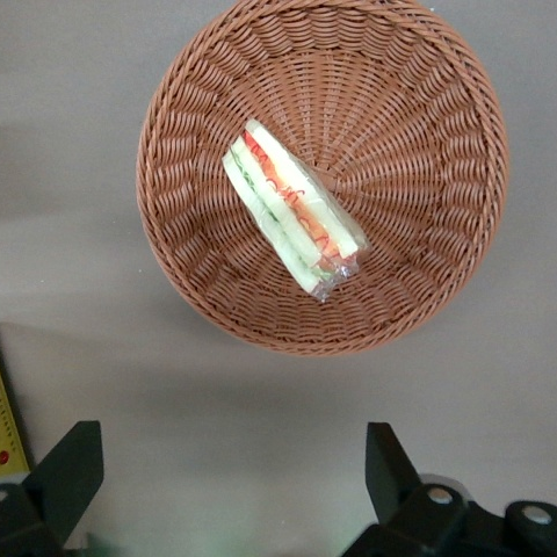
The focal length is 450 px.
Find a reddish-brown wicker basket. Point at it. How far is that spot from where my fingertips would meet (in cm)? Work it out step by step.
Where the fingertips would meet: pixel (237, 428), depth ≈ 16.3 cm
Reddish-brown wicker basket: pixel (454, 232), depth ≈ 38.2 cm
Forward = object depth − fingertip depth = 38.2 − 16.3 = 21.9 cm
Right of the fingertips ≈ 16.8 cm
Down from the fingertips ≈ -9.7 cm
Distance = √(forward² + right² + down²) = √(21.9² + 16.8² + (-9.7)²) = 29.3 cm
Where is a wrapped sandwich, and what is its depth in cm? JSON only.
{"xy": [291, 208], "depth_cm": 32.0}
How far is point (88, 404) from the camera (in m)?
0.508
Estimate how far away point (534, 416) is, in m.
0.484
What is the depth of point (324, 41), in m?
0.351
